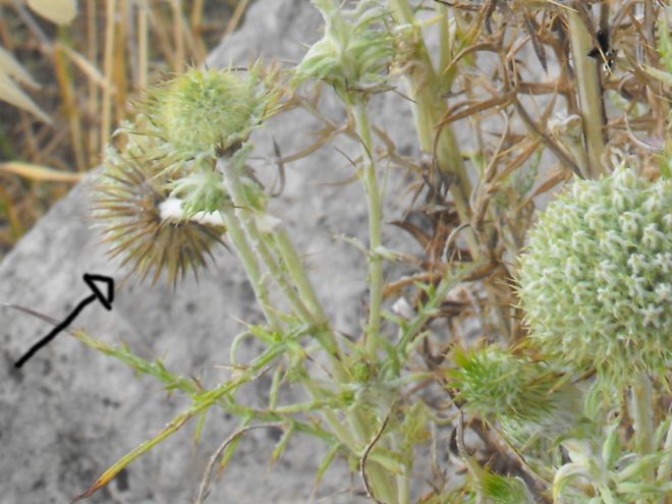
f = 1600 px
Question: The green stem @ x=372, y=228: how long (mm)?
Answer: about 63 millimeters

